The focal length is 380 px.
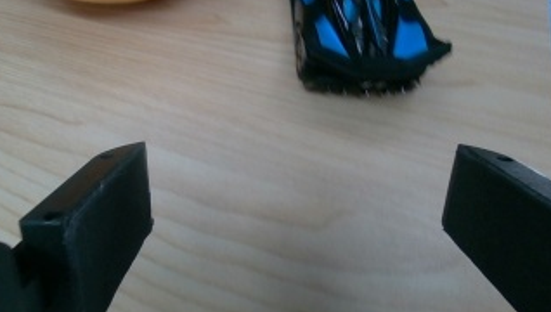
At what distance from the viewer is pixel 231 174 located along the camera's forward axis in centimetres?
17.3

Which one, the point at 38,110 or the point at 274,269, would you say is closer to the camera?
the point at 274,269

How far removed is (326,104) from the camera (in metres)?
0.20

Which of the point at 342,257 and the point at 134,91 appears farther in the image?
the point at 134,91

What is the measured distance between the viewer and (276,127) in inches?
7.35

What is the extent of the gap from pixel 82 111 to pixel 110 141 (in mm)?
25

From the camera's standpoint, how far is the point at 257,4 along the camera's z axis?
23.2 centimetres

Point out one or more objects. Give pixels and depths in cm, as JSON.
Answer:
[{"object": "blue toy car", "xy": [357, 13], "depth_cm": 18.5}]

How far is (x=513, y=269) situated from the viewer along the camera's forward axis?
78mm

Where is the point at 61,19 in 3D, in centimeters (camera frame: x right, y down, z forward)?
(-12.9, -8.2, 21.8)

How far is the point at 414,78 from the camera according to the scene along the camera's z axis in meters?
0.18

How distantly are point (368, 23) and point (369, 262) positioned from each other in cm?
11.1

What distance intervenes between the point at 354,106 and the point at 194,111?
82 mm

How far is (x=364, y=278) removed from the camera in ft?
0.50

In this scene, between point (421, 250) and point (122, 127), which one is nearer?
point (421, 250)

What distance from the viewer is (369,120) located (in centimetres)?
19.1

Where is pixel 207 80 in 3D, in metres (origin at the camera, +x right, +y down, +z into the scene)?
(-0.037, -0.041, 0.200)
